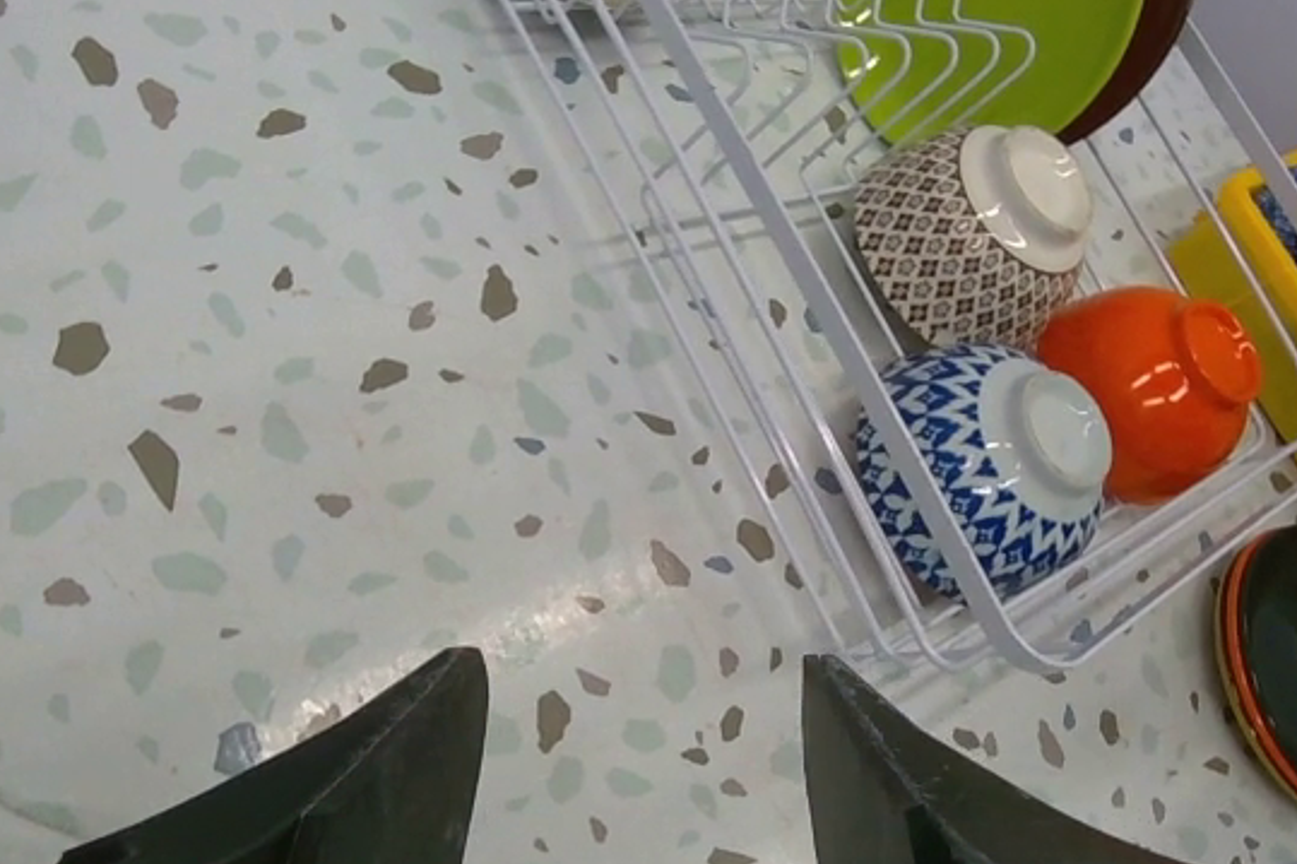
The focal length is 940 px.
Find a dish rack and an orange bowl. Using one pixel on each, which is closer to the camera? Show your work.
Dish rack: pixel (723, 138), depth ≈ 28.6 cm
Orange bowl: pixel (1168, 364), depth ≈ 41.4 cm
Depths: 28.6 < 41.4
Closer to the camera: dish rack
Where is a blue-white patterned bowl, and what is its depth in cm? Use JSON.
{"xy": [1011, 439], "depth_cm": 35.2}
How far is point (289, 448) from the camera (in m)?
0.308
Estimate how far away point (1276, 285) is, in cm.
52.4
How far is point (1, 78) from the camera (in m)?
0.308
